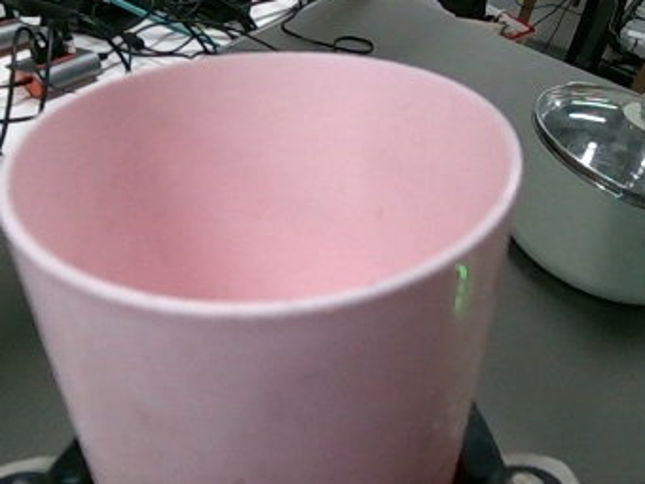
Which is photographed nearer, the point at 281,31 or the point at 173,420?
the point at 173,420

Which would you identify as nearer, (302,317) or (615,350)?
(302,317)

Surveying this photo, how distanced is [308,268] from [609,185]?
597 millimetres

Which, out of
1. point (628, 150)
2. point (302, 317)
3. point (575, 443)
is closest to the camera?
point (302, 317)

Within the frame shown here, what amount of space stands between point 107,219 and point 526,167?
0.693 m

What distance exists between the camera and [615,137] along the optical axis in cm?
72.1

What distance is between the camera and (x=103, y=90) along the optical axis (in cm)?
11.2

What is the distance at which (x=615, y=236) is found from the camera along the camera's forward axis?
0.697m

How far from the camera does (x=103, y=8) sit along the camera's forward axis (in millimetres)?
964

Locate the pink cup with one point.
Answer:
(270, 310)

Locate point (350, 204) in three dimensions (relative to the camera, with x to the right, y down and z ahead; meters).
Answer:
(0.005, -0.007, 0.139)

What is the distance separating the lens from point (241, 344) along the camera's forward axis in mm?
76

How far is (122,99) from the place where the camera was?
0.116m

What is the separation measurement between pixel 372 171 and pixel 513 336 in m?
0.608

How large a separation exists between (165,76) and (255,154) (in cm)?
2.3

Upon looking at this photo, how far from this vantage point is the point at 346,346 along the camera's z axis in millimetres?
78

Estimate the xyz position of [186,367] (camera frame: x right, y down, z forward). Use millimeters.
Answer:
(-14, 13, 79)

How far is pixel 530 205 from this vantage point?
76.2cm
